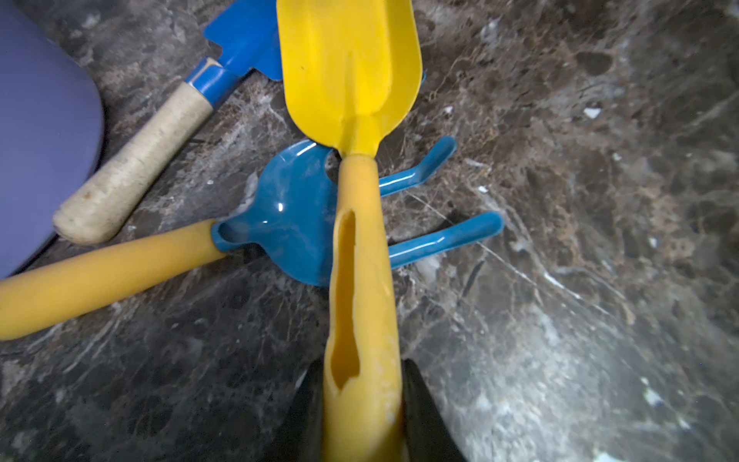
Input: What's the camera's distance to the blue rake near 291,216?
(1) 0.26 meters
(2) 0.12 meters
Output: 2
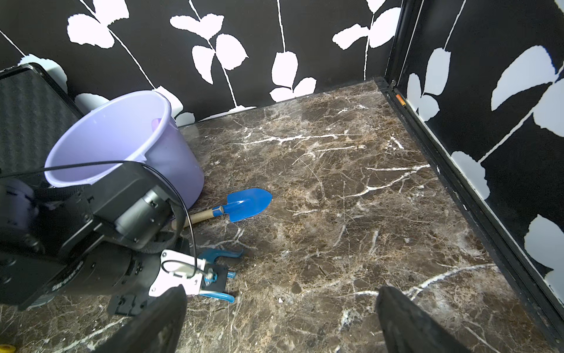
Input: What's the camera's distance to the wooden handle near 201,217?
(1) 0.40 meters
(2) 0.76 meters
Output: 1
